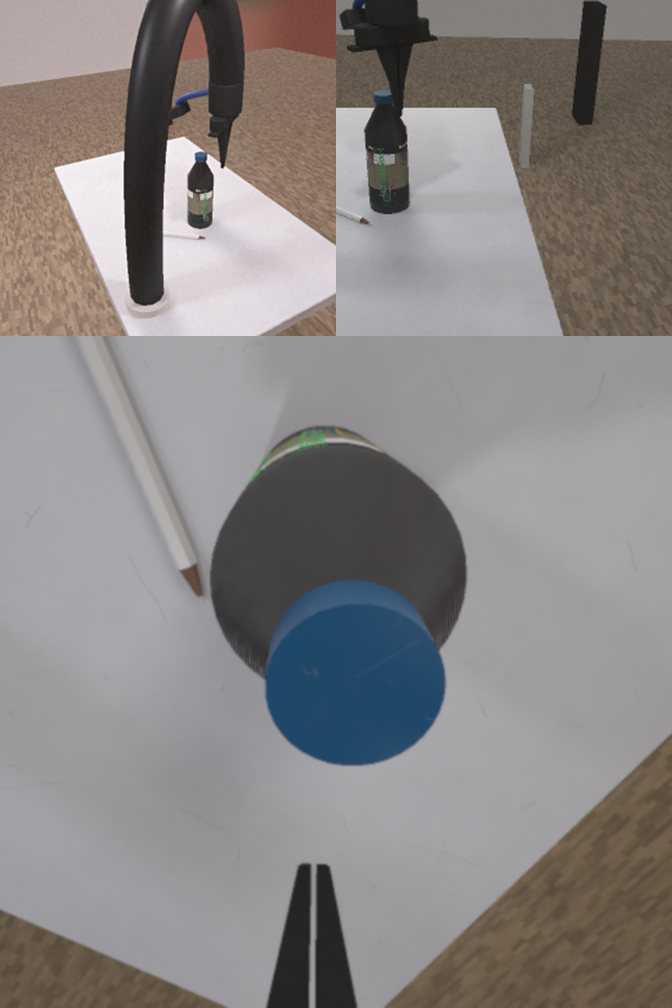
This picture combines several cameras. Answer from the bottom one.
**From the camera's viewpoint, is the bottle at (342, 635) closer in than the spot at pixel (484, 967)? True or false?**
true

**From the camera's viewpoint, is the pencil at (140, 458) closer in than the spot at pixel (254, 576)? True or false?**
false

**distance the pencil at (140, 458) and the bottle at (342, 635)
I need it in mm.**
Somewhere around 200mm.

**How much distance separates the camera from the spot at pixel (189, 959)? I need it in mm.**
About 396mm from the camera.

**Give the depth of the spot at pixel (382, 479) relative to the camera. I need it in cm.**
I'd say 13.6cm.

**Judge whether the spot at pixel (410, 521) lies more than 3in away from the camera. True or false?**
true

